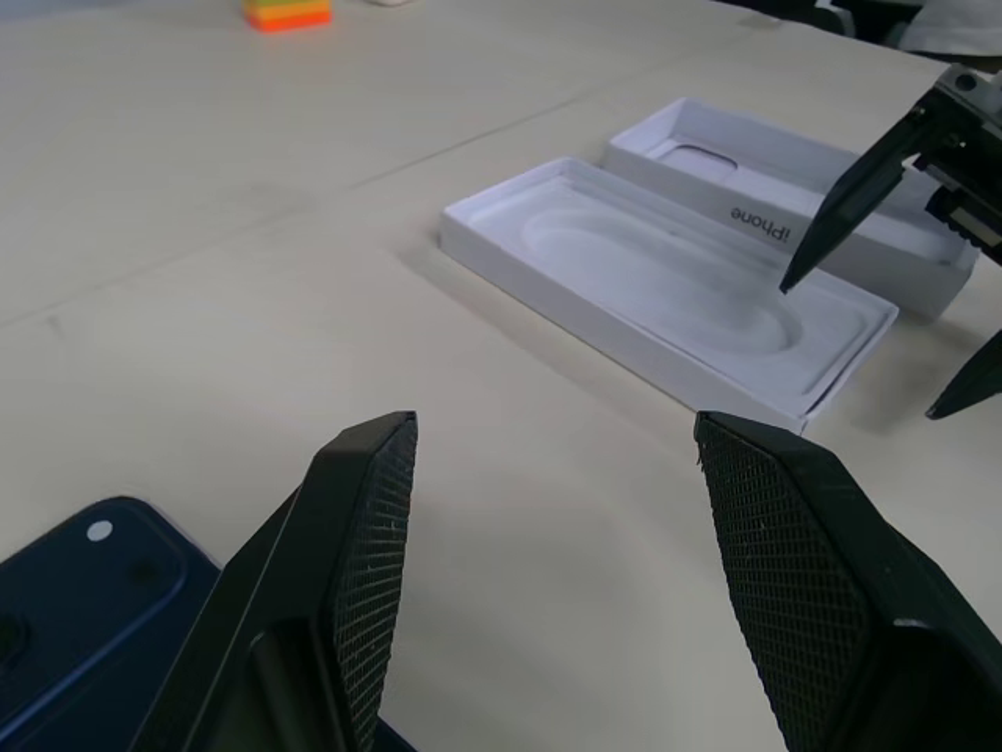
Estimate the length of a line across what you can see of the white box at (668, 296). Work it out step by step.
Actual size ≈ 17.2 cm
Opposite edges: (466, 201), (845, 381)
Size in the image = √((845 − 466)² + (381 − 201)²) = 420 px
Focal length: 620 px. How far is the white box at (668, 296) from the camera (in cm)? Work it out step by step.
Distance = focal length × actual size ÷ size in the image = 620 × 17.2 ÷ 420 = 25.4 cm
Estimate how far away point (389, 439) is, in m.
0.085
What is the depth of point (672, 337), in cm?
23.5
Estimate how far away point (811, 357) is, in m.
0.234
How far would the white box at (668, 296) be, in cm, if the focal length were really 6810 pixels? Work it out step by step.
Distance = focal length × actual size ÷ size in the image = 6810 × 17.2 ÷ 420 = 278.9 cm
